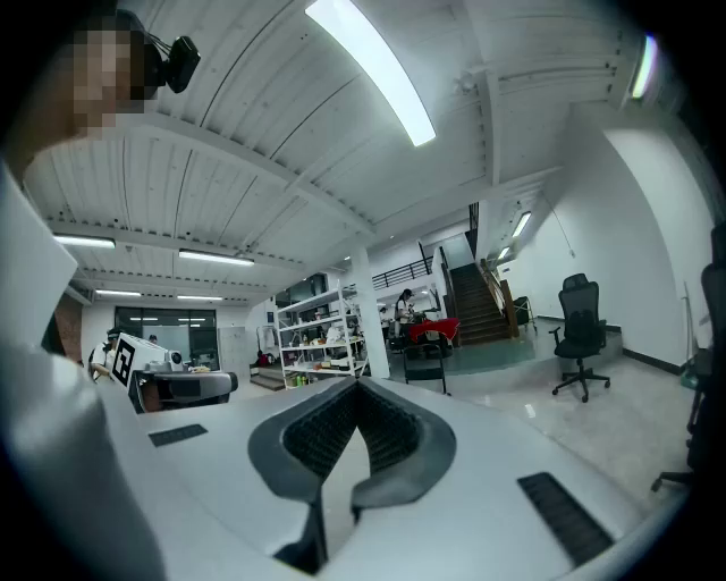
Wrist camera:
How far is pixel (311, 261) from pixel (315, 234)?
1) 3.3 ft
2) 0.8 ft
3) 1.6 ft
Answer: 1
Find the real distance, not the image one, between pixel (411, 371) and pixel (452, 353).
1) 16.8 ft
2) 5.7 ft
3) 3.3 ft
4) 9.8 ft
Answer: 2
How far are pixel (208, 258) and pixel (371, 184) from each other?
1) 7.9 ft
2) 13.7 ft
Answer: 1
